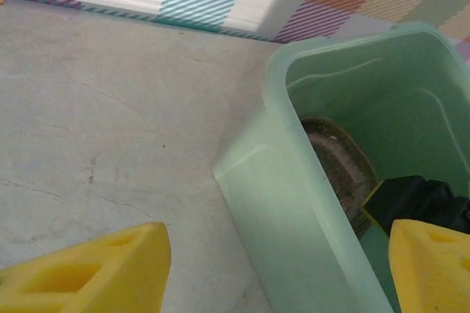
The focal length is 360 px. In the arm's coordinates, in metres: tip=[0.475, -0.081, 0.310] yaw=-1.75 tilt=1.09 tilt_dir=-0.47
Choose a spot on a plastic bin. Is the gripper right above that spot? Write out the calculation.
Plastic bin: at (397, 87)
Where the gripper would land: (116, 302)
Gap right in the picture ≈ 0.249 m
Gap up in the picture ≈ 0.224 m
Picture right, in the arm's axes = (cos(yaw), sin(yaw)) = (cos(-1.75), sin(-1.75)) = (-0.178, -0.984)
Picture up, in the arm's axes = (-sin(yaw), cos(yaw)) = (0.984, -0.178)
Move = gap right × picture right + gap up × picture up = 0.249 × (-0.178, -0.984) + 0.224 × (0.984, -0.178) = (0.176, -0.285) m
Target = tip + move = (0.475, -0.081) + (0.176, -0.285) = (0.651, -0.366) m
Length of the move = √(0.176² + (-0.285)²) = 0.335 m
Lined up (within 0.02 m)? 0.335 ≥ 0.02, so no
